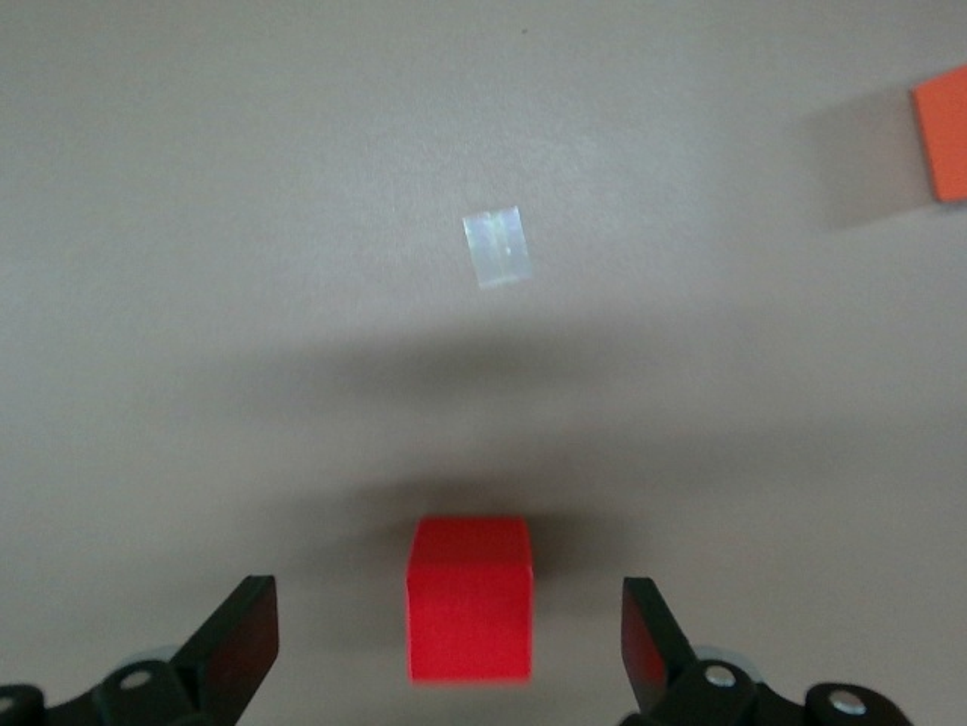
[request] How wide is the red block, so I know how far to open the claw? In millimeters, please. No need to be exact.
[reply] ~48 millimeters.
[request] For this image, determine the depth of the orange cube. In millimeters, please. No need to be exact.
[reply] ~235 millimeters.
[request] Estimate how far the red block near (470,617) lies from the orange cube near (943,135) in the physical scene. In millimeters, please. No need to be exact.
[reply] ~269 millimeters.
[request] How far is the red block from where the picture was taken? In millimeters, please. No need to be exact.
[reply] ~222 millimeters.
